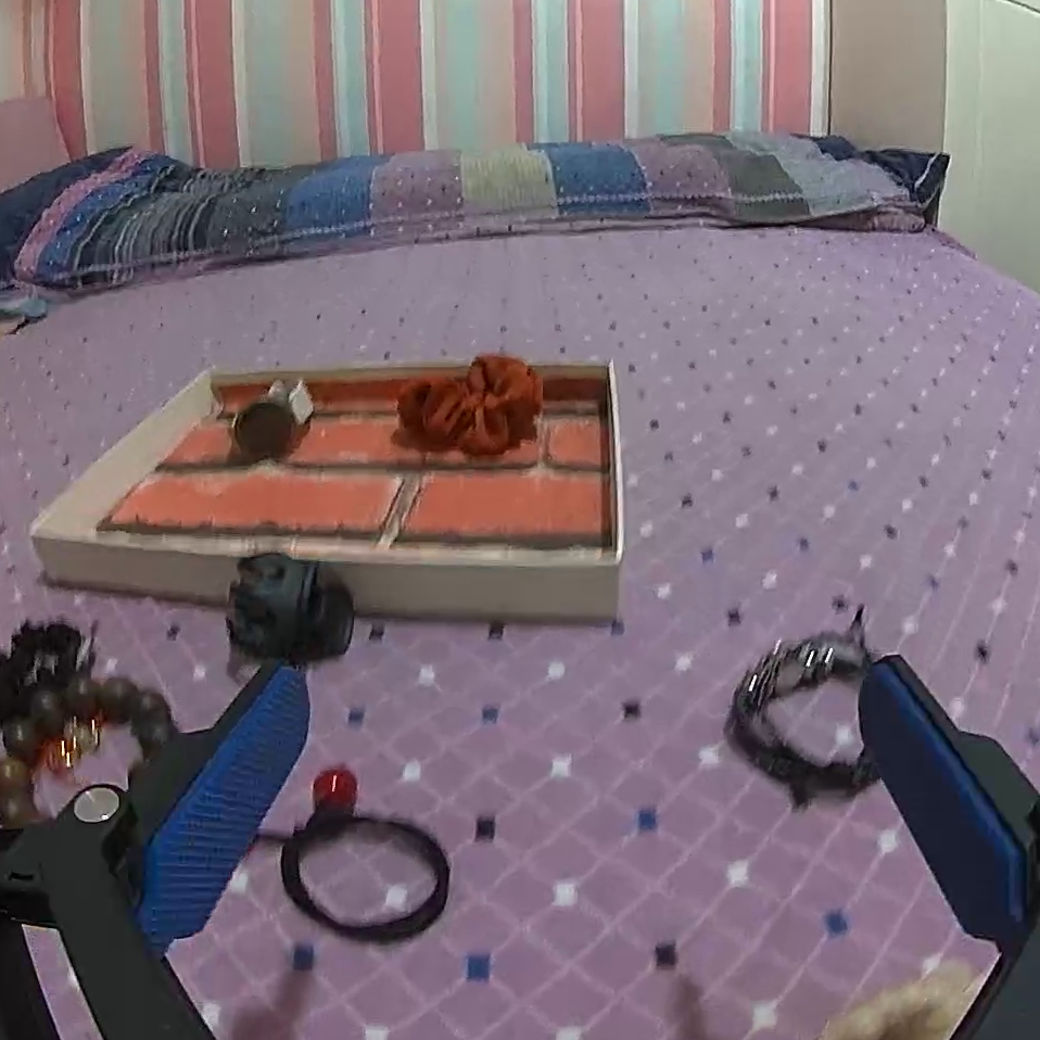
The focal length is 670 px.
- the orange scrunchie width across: 10 centimeters
